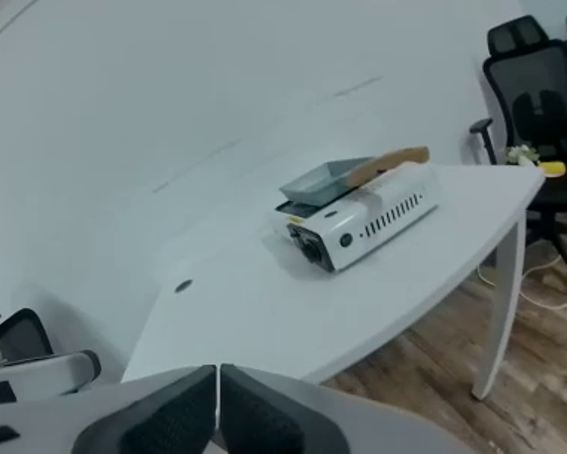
Q: Does the wooden handle at (x=395, y=160) fall at a range of less than 400 mm from the camera?
A: Yes
Q: I want to know how far the dark flat pan at (x=335, y=186) is from the camera. Answer in a sentence.
A: The dark flat pan at (x=335, y=186) appears at a camera distance of 445 mm.
Q: What's the camera's distance to the point at (x=145, y=277)? Answer in a sentence.
A: The point at (x=145, y=277) lies at roughly 677 mm from the camera.
Q: How far is the point at (x=402, y=386) from where the picture was taken? Answer in a sentence.
A: From the viewpoint of this photo, the point at (x=402, y=386) is 790 mm away.
Q: What distance separates the point at (x=369, y=299) from the camera? Answer in a sentence.
A: In this image, the depth of the point at (x=369, y=299) is roughly 288 mm.
Q: Check the photo: how much farther is the point at (x=124, y=350) than the point at (x=326, y=256)? Answer in a sentence.
A: Relative to the point at (x=326, y=256), the point at (x=124, y=350) is further back by 331 mm.
Q: Guess how far the point at (x=63, y=334) is from the lens. Answer in a sentence.
A: The point at (x=63, y=334) has a depth from the camera of 572 mm.
